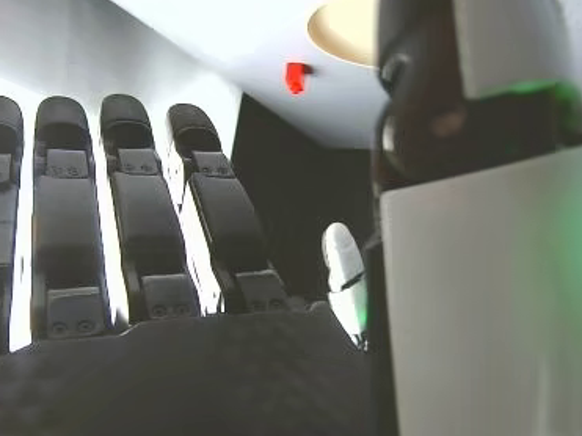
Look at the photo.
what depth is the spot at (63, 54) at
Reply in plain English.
Close to 0.424 metres.
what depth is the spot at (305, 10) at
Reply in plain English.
Close to 0.389 metres.
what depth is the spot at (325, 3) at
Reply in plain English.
Close to 0.367 metres.
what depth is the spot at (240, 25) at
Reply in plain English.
Close to 0.436 metres.
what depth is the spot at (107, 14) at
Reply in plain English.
Close to 0.450 metres.
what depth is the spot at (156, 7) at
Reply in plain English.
Close to 0.411 metres.
